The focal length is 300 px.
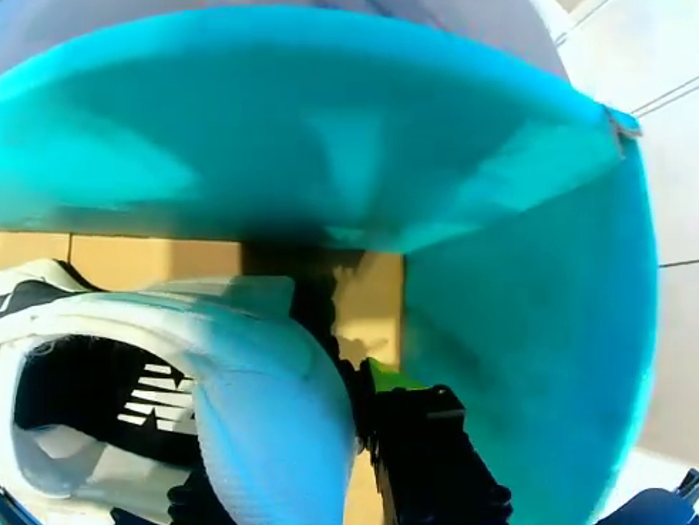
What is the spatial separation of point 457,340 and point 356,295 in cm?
6.7

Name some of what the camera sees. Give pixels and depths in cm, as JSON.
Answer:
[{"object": "shoebox", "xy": [316, 138], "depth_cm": 5.1}]

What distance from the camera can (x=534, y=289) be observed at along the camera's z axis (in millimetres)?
70

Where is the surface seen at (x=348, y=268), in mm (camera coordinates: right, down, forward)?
(-1, 3, 164)

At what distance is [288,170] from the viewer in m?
0.064

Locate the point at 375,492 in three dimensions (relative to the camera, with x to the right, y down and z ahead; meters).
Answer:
(0.018, 0.153, 0.156)

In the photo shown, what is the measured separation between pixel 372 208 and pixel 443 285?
5.5 centimetres

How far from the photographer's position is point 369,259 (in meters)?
0.166

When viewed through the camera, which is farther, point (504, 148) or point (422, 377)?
point (422, 377)

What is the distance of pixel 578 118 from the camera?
0.034 metres

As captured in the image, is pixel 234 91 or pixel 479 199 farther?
pixel 479 199

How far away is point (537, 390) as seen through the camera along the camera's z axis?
64 mm

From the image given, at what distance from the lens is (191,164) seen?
2.35 inches

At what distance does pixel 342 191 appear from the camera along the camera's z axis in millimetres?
76

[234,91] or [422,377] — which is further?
[422,377]

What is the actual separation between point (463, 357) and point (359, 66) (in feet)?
0.340

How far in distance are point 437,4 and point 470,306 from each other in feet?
0.952

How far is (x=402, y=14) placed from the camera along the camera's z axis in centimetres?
19.5
